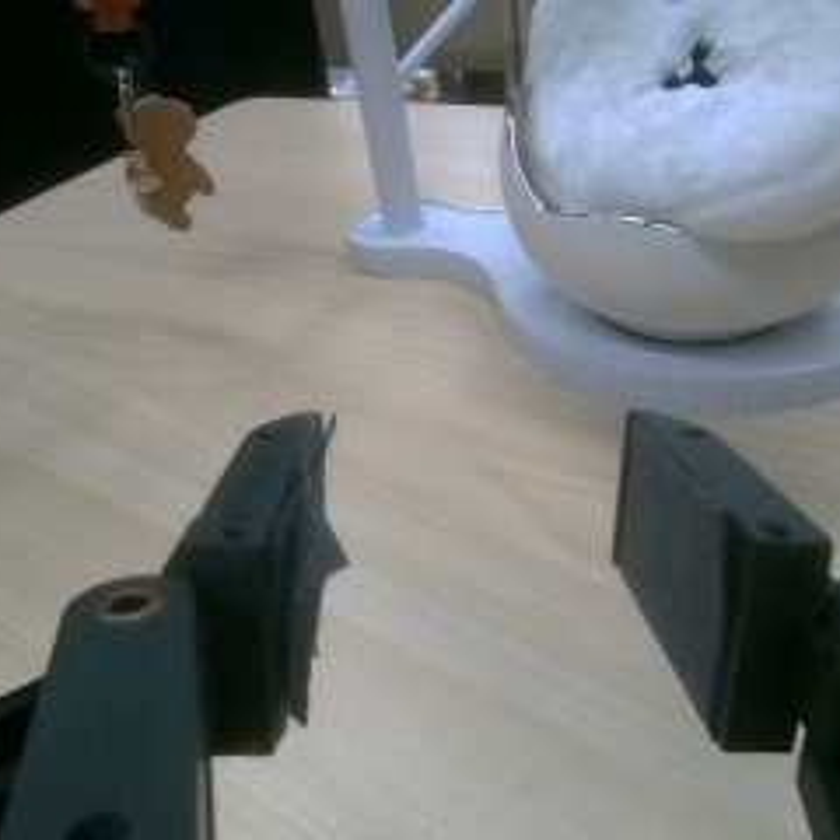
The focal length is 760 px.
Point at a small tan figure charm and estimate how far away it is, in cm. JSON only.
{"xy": [166, 173], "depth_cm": 30.9}
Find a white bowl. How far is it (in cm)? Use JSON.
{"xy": [680, 288], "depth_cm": 22.5}
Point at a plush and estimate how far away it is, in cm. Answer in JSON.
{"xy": [733, 117], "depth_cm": 19.3}
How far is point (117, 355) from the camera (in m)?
0.350
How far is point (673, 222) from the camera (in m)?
0.210
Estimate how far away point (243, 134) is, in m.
0.582
